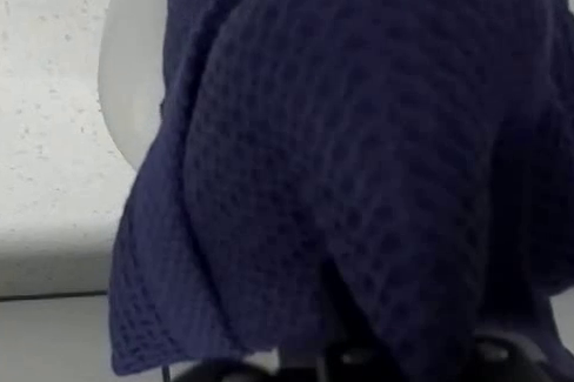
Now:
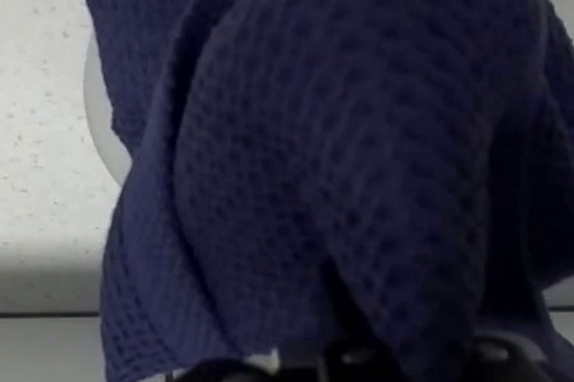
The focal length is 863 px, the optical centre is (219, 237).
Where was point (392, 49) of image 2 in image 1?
moved
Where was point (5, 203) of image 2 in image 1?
[12, 192]
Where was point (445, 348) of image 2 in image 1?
on the gripper
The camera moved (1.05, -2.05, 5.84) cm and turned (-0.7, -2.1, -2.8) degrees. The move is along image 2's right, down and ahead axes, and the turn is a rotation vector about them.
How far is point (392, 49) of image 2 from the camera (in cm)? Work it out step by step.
Match in image 1: it moved, so can't triangulate
Depth ≈ 12.3 cm
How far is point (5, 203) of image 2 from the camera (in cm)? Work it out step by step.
Match in image 1: (12, 192)
Lens distortion: small
With the camera's turn undone = (12, 192) rotated by (0.7, 2.1, 2.8) degrees = (48, 173)
Parallax in x = 48 - 5 = 43 px
Pixels from centre = 48 - 219 = -171 px
Depth = (focal length × move right - pixels from centre × move ahead) / parallax = (863 × 1.05 - (-171) × 5.84) / 43 = (906.15 - (-998.64)) / 43 = 1904.79 / 43 = 44.3 cm
